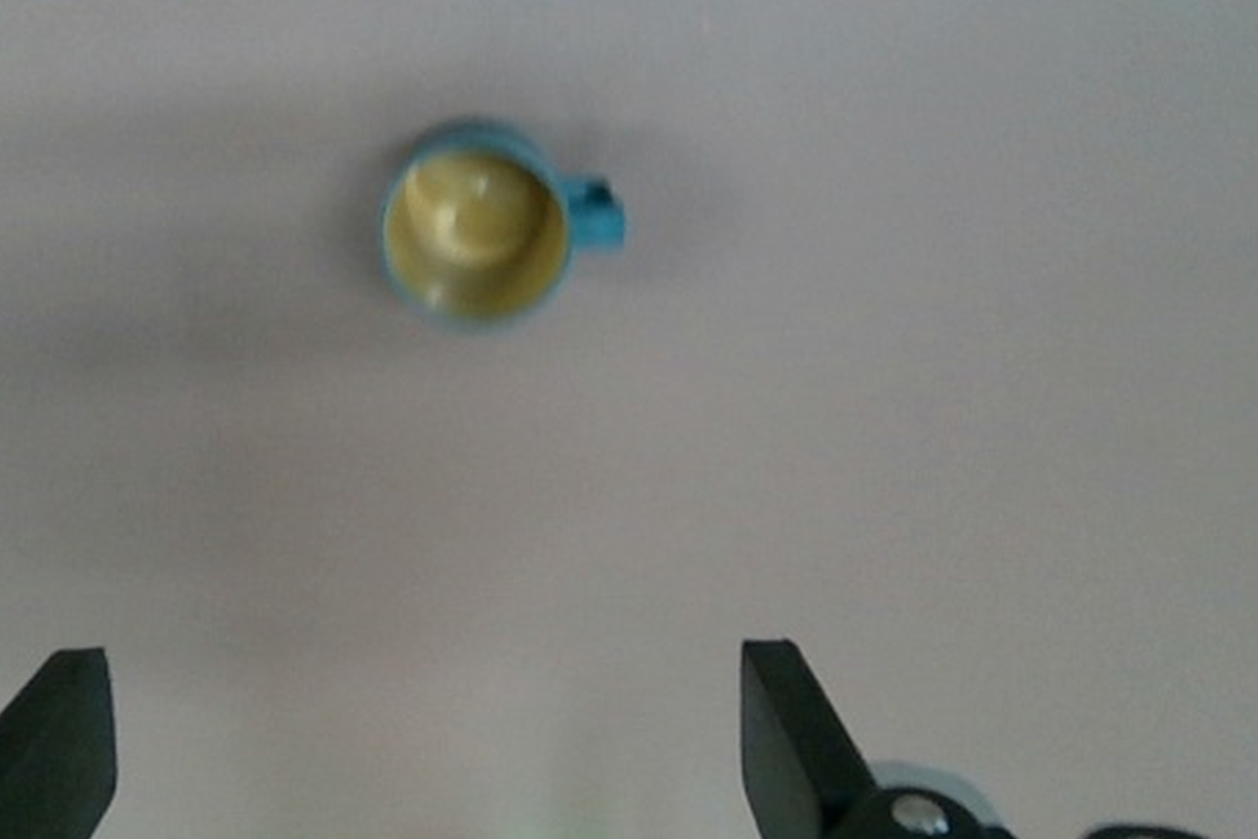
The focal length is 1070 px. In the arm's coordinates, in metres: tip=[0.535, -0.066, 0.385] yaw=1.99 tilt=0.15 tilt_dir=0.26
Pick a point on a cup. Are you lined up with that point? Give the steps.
Cup: at (486, 227)
Going straight down, the gripper lands at: (484, 198)
Error right in the image ≈ 0.001 m
Error up in the image ≈ -0.015 m
Image right, in the arm's axes = (cos(yaw), sin(yaw)) = (cos(1.99), sin(1.99)) = (-0.407, 0.913)
Image up, in the arm's axes = (-sin(yaw), cos(yaw)) = (-0.913, -0.407)
Move = error right × image right + error up × image up = 0.001 × (-0.407, 0.913) + (-0.015) × (-0.913, -0.407) = (0.013, 0.007) m
New position = tip + move = (0.535, -0.066) + (0.013, 0.007) = (0.548, -0.059) m
Distance to move = √(0.013² + 0.007²) = 0.015 m
Lined up (within 0.02 m)? 0.015 < 0.02, so yes
